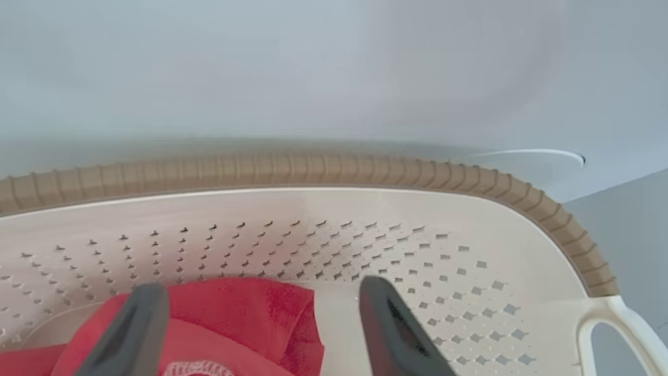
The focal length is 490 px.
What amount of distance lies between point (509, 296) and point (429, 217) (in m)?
0.055

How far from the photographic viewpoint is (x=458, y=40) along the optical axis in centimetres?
12.4

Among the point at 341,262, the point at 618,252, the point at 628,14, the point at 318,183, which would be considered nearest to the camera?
the point at 628,14

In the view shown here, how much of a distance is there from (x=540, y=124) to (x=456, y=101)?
0.047 metres

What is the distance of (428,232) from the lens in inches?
8.58

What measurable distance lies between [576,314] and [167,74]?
0.588 ft

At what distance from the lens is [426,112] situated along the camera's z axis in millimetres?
163

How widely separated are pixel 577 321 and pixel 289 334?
0.413 ft

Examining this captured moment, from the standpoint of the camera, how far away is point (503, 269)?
0.718 ft

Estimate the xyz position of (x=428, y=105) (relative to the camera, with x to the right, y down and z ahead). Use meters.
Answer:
(0.029, -0.025, 0.158)

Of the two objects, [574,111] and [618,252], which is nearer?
[574,111]

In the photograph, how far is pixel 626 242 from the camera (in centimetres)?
39.0

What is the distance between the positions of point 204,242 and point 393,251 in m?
0.095

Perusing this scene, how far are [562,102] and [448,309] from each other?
0.404ft

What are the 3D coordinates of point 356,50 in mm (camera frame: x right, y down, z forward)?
(5, -33, 121)

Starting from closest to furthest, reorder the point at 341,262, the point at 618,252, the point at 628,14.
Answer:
1. the point at 628,14
2. the point at 341,262
3. the point at 618,252

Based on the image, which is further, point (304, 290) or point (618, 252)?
point (618, 252)

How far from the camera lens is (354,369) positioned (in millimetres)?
267

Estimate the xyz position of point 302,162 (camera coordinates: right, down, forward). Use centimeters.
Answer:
(-1.1, -0.8, 16.6)

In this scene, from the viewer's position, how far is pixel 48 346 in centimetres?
20.2

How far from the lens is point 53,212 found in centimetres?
13.9

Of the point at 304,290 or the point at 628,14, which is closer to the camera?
the point at 628,14

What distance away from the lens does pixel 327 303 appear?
0.892 ft
